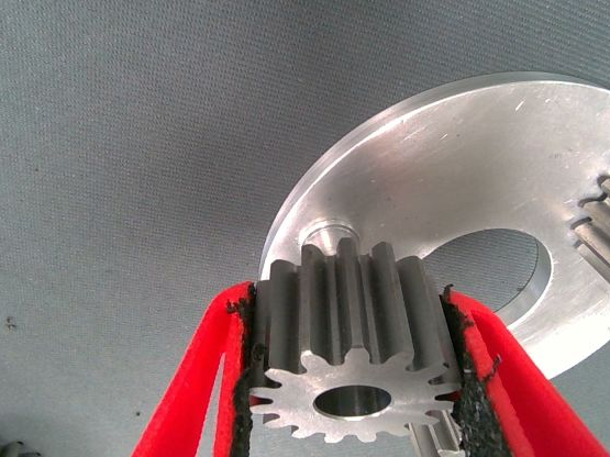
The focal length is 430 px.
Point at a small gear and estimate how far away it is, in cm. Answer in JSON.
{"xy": [353, 344], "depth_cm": 7.2}
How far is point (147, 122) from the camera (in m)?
0.10
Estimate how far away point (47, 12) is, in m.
0.09
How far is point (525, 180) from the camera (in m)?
0.12
